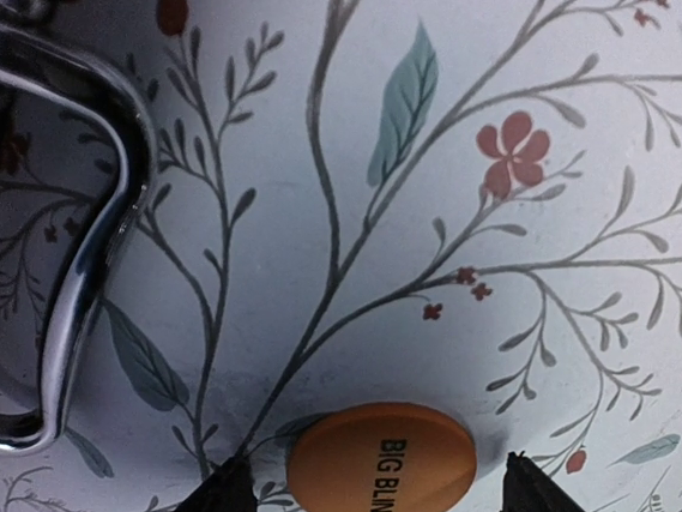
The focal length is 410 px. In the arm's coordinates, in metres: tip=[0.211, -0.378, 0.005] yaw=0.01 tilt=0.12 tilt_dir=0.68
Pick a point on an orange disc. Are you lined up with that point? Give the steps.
Orange disc: at (376, 467)
Going straight down, the gripper lands at: (379, 479)
Gap right in the picture ≈ -0.001 m
Gap up in the picture ≈ 0.006 m
Picture right, in the arm's axes = (cos(yaw), sin(yaw)) = (cos(0.01), sin(0.01)) = (1.000, 0.010)
Picture up, in the arm's axes = (-sin(yaw), cos(yaw)) = (-0.010, 1.000)
Move = gap right × picture right + gap up × picture up = -0.001 × (1.000, 0.010) + 0.006 × (-0.010, 1.000) = (-0.001, 0.006) m
New position = tip + move = (0.211, -0.378) + (-0.001, 0.006) = (0.210, -0.372) m
Length of the move = √((-0.001)² + 0.006²) = 0.006 m
Lined up (within 0.02 m)? 0.006 < 0.02, so yes
